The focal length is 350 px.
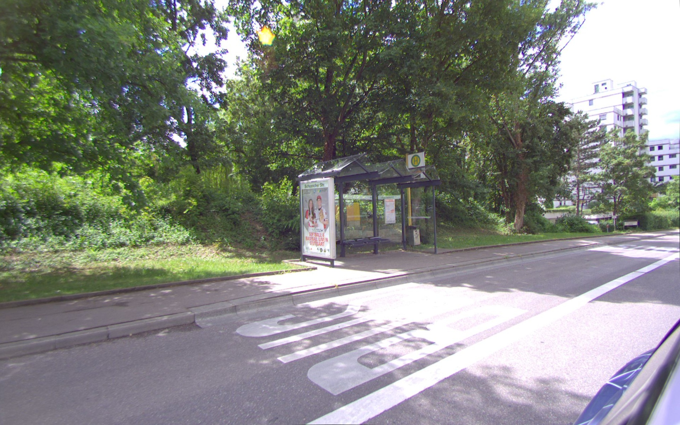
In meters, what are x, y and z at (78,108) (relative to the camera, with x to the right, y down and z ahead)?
(-6.31, -2.36, 8.64)

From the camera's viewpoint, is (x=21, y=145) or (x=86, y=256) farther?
(x=86, y=256)

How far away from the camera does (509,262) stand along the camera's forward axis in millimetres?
10863

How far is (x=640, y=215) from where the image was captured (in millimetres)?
34428

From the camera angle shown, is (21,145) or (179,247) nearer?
(21,145)

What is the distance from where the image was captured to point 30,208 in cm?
1042

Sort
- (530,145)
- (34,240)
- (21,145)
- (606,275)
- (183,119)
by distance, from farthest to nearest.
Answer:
1. (530,145)
2. (34,240)
3. (606,275)
4. (21,145)
5. (183,119)

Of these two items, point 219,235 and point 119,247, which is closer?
point 119,247

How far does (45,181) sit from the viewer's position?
35.2 ft

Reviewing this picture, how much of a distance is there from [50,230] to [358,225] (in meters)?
10.5

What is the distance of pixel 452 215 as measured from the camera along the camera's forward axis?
2328 centimetres

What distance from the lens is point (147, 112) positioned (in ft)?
19.5

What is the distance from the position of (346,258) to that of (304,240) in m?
1.50

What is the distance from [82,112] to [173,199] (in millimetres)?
4675

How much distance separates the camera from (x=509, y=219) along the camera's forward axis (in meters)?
24.7

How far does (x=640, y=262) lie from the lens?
433 inches

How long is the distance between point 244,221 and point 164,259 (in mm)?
4156

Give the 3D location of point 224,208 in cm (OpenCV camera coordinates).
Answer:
(-430, -2, 1361)

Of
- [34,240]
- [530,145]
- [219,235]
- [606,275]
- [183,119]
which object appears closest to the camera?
[183,119]

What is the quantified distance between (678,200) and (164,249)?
2490 inches

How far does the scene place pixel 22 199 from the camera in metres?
10.4

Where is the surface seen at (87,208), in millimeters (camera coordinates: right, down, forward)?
(-7807, 11, 11076)

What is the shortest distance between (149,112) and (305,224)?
15.9ft
